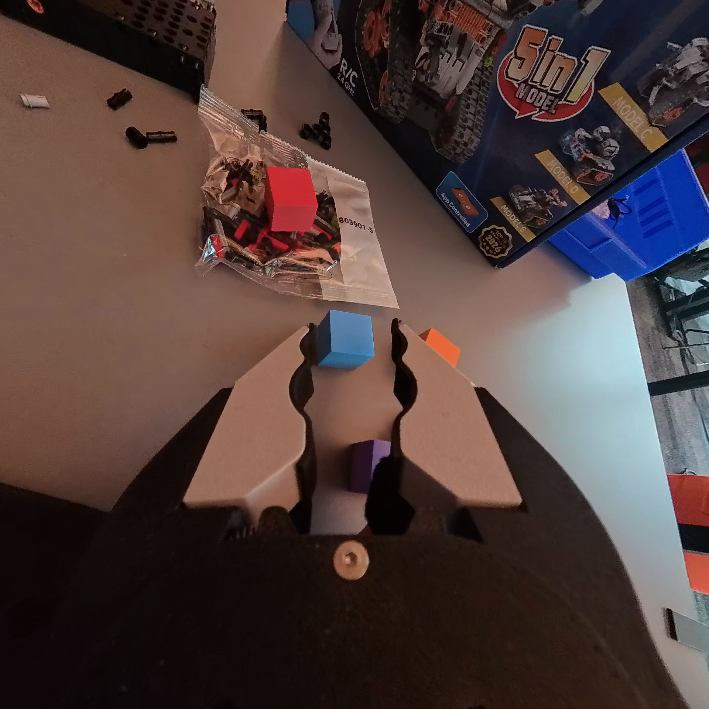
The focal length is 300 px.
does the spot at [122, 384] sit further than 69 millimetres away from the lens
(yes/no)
yes
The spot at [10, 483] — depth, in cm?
10.9 centimetres
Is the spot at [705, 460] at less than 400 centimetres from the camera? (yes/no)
yes
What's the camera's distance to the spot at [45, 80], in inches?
6.6 inches
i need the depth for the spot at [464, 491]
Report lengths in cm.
6.4 centimetres
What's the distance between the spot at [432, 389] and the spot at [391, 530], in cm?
10.3 centimetres
